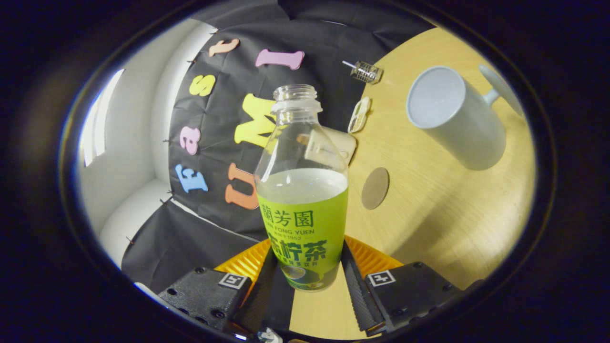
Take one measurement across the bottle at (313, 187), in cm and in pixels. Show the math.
Physical span ≈ 5.4 cm
Endpoints: (256, 187), (347, 187)
Span in the image = 347 − 256 = 91 px
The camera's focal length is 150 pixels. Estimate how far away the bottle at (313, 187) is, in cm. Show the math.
Depth = focal length × physical span / span in the image = 150 × 5.4 / 91 = 8.9 cm
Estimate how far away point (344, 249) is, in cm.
11.2
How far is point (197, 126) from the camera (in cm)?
80.3
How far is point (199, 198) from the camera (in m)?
1.017
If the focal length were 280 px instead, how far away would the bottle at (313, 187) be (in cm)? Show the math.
Depth = focal length × physical span / span in the image = 280 × 5.4 / 91 = 16.6 cm
